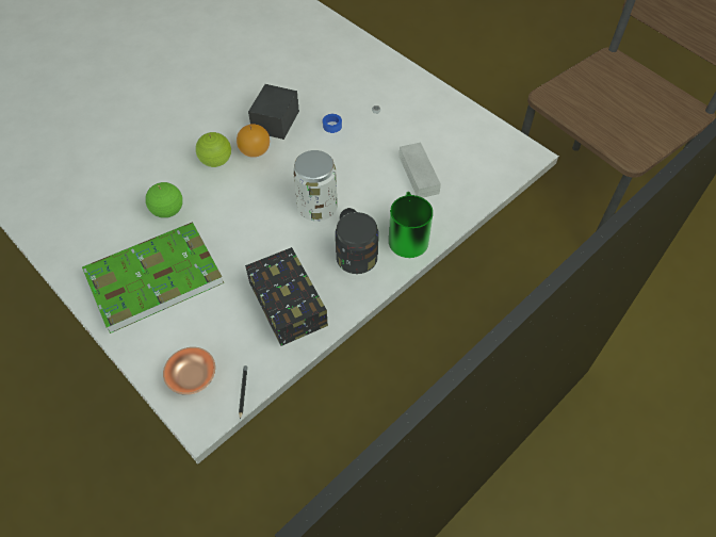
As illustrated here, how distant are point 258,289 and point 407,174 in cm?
47.4

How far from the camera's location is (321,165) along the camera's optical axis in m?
1.37

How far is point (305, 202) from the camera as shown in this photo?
55.64 inches

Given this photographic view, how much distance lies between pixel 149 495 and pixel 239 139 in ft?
3.33

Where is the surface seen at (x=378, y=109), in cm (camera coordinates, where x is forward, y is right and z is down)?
(165.3, 5.2, -39.9)

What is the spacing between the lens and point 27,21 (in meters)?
1.87

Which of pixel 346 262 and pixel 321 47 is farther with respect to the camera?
pixel 321 47

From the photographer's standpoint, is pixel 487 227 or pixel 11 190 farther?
pixel 487 227

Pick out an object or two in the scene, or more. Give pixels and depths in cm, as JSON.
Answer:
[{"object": "block", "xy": [419, 169], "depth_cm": 150.5}, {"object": "jar", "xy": [315, 185], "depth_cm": 136.2}, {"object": "box", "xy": [275, 110], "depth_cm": 156.7}]

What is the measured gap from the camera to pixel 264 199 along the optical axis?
1.50 meters

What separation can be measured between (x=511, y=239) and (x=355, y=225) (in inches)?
45.25

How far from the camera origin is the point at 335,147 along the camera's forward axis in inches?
62.65

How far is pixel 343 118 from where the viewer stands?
164.8 cm

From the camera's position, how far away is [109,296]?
1323 mm

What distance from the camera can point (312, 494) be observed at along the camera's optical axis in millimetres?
1826

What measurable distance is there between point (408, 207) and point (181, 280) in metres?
0.49

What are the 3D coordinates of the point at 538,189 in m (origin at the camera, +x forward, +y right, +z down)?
(2.462, 0.675, -0.297)

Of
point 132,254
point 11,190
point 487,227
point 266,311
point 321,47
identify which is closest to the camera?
point 266,311
